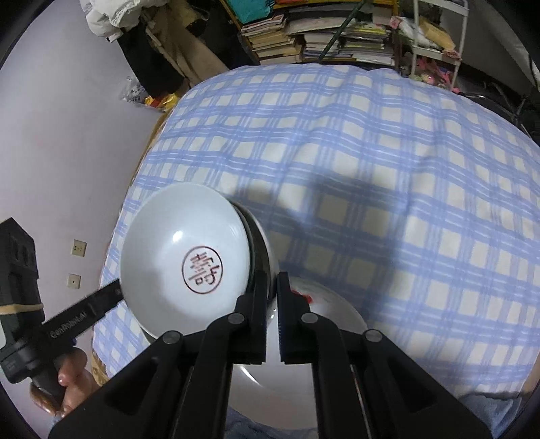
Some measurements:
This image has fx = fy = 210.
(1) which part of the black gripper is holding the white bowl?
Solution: The gripper is mostly white, and only its fingers and some other parts are black.
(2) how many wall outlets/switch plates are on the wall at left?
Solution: two
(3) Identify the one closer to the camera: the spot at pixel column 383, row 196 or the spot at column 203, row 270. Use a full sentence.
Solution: Comparing how far the spot at pixel column 383, row 196 and the spot at column 203, row 270 are from the camera, the nearer is the spot at column 203, row 270.
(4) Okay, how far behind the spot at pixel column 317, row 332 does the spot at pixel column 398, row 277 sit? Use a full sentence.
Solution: The difference in camera distance, the spot at pixel column 398, row 277 minus the spot at pixel column 317, row 332, is 11.1 cm.
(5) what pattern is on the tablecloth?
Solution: blue and white checks
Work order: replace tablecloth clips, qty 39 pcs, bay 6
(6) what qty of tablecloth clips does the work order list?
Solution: 39 pcs
